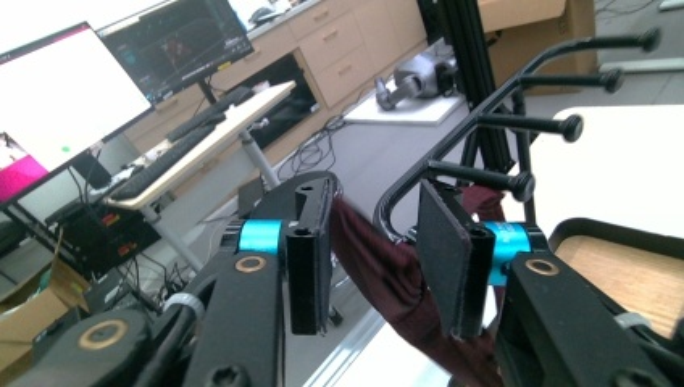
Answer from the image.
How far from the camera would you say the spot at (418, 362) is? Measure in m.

0.30 m

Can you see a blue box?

Nope

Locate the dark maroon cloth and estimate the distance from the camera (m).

(396, 282), 0.13 m

